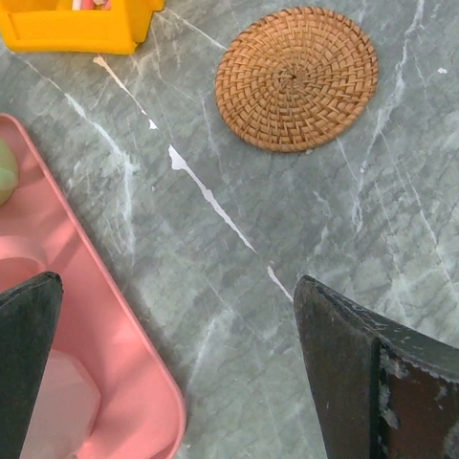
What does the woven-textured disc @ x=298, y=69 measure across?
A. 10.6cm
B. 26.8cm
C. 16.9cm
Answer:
A
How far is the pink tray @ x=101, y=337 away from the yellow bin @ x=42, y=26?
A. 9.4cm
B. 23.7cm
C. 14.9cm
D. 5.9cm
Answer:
B
